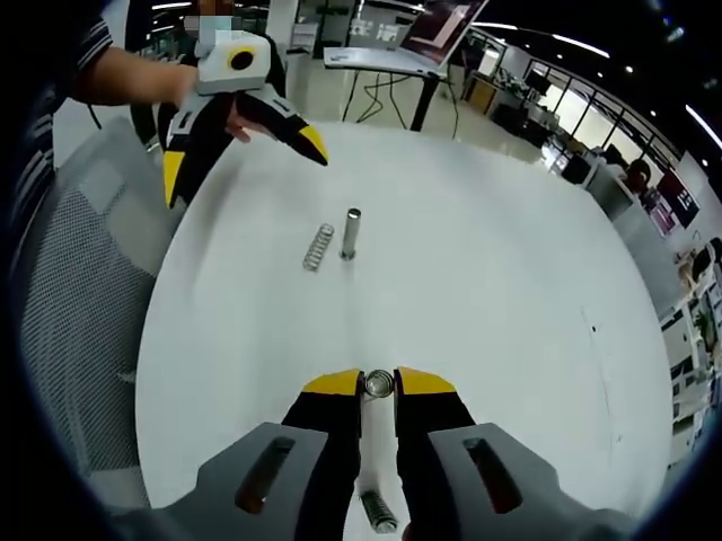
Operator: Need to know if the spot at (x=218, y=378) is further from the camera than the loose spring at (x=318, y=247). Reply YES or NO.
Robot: NO
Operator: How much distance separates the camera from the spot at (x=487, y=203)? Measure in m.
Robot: 0.36 m
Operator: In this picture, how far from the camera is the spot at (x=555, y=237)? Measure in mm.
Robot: 354 mm
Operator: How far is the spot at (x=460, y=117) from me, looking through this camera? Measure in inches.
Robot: 124 in
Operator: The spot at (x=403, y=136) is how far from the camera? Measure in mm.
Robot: 448 mm
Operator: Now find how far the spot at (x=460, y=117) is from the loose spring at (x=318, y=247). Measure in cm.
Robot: 410 cm
